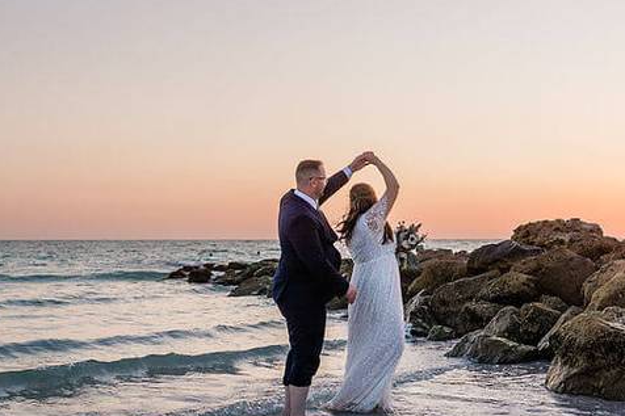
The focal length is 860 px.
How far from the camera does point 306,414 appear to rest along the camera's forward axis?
927 cm

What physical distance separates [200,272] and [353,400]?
116 ft

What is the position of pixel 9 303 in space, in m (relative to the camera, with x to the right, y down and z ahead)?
(-9.17, 2.90, 27.02)

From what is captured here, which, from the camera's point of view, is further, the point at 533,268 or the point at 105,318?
the point at 105,318

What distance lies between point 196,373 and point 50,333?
710cm

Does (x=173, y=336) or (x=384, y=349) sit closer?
(x=384, y=349)

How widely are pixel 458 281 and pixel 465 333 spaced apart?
1.86m

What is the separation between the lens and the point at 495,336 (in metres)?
13.6

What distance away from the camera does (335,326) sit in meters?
21.6

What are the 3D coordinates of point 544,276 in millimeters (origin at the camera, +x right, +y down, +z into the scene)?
(4557, 1349, 16626)

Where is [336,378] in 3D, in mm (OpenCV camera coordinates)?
(360, 2418, 12307)

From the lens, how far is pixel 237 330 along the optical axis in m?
19.6

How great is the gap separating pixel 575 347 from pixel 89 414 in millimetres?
5685

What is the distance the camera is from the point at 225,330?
1964 centimetres

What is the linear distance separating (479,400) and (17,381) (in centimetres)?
670

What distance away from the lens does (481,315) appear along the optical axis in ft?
53.7

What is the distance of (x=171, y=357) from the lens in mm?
14685

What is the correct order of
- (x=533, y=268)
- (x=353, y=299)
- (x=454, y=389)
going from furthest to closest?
(x=533, y=268) > (x=454, y=389) > (x=353, y=299)

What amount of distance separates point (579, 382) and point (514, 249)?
9.81 meters

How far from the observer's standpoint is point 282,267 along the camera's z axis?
8514mm

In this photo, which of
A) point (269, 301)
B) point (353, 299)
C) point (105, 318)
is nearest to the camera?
point (353, 299)

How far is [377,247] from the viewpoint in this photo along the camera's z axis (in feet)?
29.8

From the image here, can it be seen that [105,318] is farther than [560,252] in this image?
Yes
